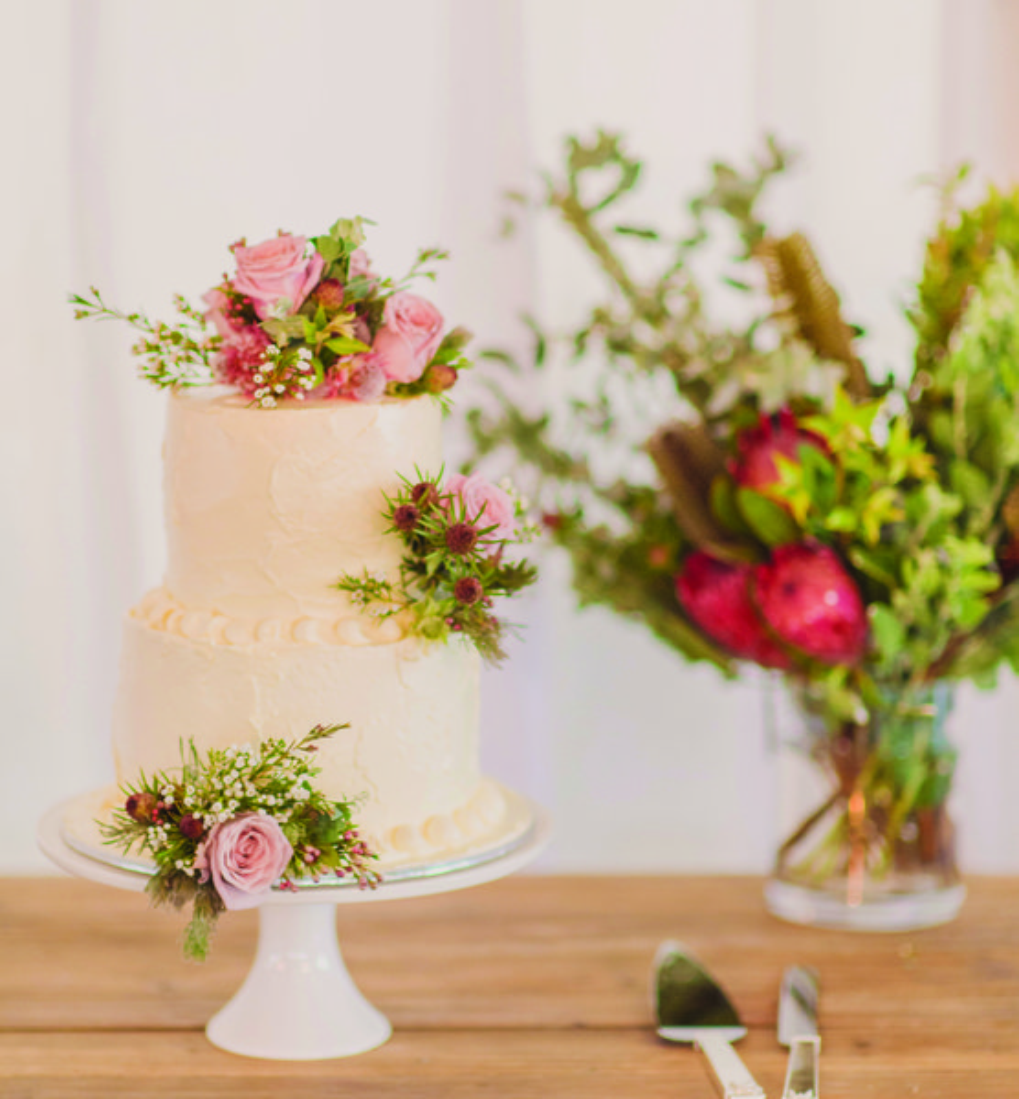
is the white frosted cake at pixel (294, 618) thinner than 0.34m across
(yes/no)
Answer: yes
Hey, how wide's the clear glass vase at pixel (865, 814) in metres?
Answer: 0.16
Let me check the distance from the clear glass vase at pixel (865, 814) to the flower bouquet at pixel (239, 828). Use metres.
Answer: 0.53
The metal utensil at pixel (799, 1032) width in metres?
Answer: 0.02
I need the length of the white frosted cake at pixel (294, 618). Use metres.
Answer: 0.30
